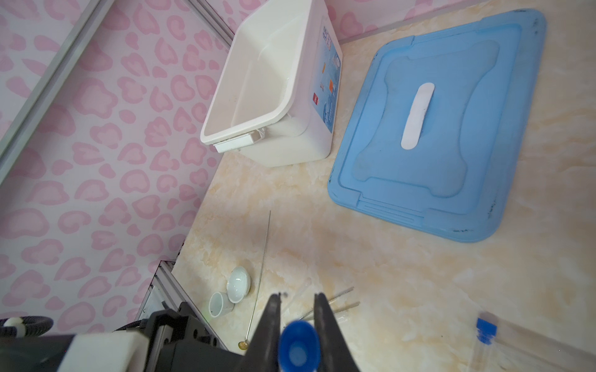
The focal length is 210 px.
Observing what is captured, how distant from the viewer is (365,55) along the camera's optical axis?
0.472 metres

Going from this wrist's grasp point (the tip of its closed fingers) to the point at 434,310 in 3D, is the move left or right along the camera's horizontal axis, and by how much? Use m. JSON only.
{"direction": "right", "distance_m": 0.170}

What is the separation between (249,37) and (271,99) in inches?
5.61

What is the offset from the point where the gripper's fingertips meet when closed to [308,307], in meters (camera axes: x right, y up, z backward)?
(0.021, -0.139, -0.254)

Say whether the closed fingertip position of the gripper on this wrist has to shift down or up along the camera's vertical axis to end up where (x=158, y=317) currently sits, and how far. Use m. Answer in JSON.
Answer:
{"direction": "down", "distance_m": 0.040}

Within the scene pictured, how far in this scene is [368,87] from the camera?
1.355ft

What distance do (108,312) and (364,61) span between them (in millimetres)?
947

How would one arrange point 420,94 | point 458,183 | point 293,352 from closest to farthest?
point 293,352 → point 458,183 → point 420,94

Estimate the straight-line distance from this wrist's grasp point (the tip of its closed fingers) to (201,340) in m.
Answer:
0.142

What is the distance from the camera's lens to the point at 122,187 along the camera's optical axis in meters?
0.593

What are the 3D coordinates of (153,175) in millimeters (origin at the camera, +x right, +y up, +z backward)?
(-439, 33, -641)

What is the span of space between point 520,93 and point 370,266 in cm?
28.7

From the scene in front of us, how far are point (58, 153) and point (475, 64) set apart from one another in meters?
0.856

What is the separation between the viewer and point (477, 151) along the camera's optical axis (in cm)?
27.3

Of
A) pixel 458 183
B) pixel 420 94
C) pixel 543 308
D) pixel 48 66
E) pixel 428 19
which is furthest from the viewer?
pixel 48 66

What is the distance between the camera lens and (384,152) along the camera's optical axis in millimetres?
348

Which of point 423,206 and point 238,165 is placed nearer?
point 423,206

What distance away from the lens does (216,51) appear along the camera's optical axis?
0.711 meters

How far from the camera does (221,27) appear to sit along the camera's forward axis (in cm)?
68.1

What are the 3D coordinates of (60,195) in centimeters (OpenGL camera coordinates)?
(-57.4, -2.0, -50.8)

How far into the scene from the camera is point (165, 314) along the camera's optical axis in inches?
6.11

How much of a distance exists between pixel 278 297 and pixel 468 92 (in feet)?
1.242

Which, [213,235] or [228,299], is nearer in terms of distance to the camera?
[228,299]

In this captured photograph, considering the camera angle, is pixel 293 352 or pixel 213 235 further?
pixel 213 235

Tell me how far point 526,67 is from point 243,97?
489 millimetres

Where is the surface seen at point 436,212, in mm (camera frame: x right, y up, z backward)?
(184, -32, -274)

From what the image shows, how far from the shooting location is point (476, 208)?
25.0 centimetres
